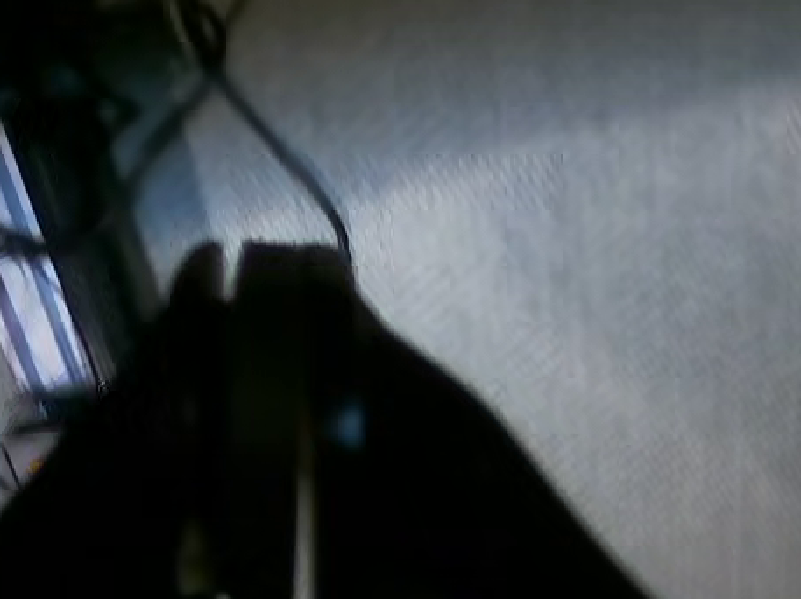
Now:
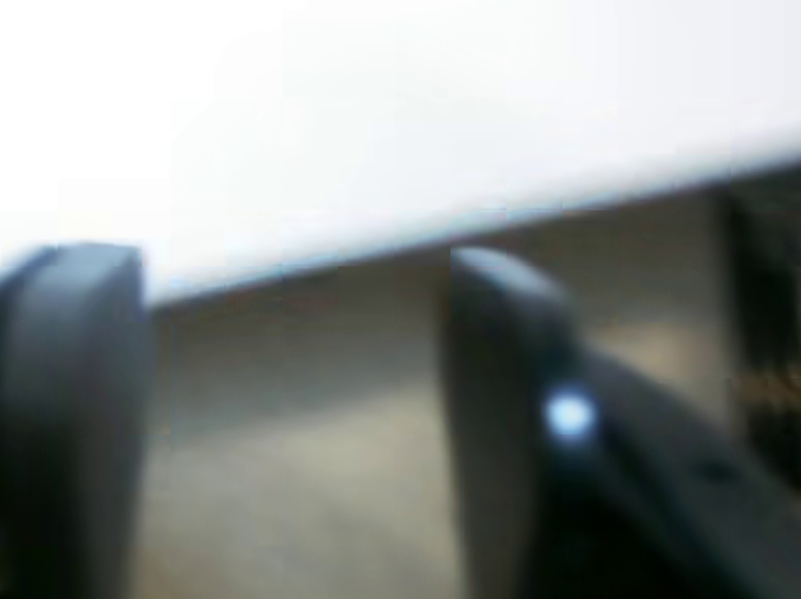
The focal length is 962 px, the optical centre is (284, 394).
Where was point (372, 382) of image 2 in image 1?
out of view
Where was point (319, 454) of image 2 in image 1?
out of view
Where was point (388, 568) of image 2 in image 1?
out of view
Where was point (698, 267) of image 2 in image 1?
out of view
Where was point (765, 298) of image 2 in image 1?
out of view
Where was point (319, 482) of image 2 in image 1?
out of view
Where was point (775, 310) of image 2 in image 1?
out of view
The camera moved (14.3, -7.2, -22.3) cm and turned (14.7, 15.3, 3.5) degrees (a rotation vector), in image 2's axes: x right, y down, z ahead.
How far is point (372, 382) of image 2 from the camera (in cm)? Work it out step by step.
In image 1: out of view, so can't triangulate
Depth by eye ≈ 96.9 cm
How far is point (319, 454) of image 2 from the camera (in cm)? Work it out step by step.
In image 1: out of view, so can't triangulate
Depth by eye ≈ 97.0 cm
